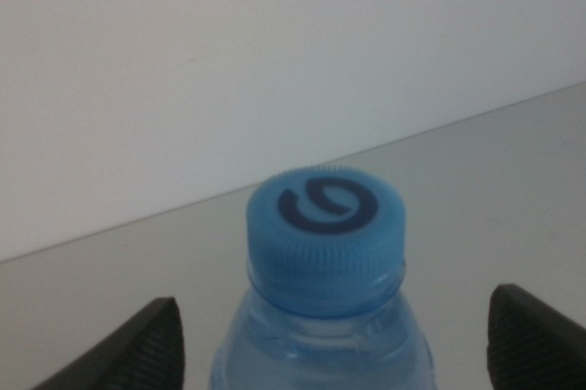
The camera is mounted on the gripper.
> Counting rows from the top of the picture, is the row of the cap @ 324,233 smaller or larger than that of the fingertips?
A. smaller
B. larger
A
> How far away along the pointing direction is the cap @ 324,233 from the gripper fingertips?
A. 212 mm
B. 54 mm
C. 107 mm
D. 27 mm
A
